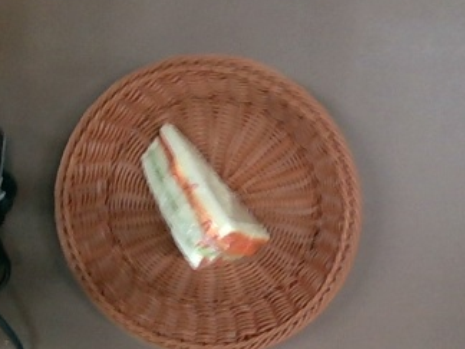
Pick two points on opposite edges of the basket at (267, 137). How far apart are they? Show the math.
Actual span ~ 29.0 cm
Opposite edges: (56, 206), (359, 206)
Span in pixels = 359 - 56 = 303 px
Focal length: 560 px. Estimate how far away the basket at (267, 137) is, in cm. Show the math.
Depth = focal length * actual span / span in pixels = 560 * 29.0 / 303 = 53.6 cm
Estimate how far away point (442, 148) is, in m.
0.570
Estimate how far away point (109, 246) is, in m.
0.577
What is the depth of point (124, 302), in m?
0.571
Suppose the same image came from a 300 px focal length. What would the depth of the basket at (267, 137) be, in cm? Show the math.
Depth = focal length * actual span / span in pixels = 300 * 29.0 / 303 = 28.7 cm
